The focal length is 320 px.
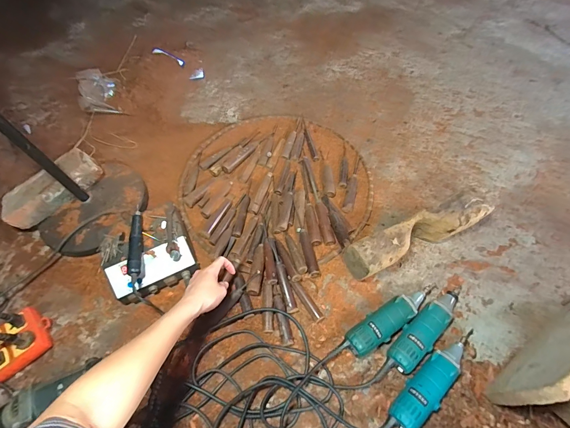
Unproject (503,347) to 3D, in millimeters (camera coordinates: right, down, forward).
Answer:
(431, 263, 622)

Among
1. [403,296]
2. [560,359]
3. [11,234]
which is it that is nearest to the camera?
[560,359]

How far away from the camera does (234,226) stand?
2.564 feet

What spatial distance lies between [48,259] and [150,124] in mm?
494

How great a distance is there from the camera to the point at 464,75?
1111 mm

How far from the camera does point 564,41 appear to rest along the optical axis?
1.154m

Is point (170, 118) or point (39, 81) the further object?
point (39, 81)

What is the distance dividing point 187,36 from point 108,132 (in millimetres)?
576

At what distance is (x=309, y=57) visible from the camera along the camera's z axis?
121.3 centimetres

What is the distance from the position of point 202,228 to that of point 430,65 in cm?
100.4

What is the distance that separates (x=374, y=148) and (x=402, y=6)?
86.7 centimetres

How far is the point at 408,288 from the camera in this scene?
2.277 feet

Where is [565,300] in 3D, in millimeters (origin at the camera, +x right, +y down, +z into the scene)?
(584, 180, 657)

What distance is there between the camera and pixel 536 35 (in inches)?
46.57

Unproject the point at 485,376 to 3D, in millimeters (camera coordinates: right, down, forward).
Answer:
(375, 305, 590)

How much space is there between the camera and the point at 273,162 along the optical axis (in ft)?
2.931

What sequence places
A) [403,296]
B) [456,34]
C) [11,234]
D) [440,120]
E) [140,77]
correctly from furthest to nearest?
[456,34], [140,77], [440,120], [11,234], [403,296]

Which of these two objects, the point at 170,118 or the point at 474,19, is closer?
the point at 170,118

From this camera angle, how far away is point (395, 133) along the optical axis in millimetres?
969

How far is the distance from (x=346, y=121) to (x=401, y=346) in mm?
682

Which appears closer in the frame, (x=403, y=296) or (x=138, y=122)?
(x=403, y=296)

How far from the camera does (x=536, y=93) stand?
1028mm

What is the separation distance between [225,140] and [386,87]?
0.594 meters
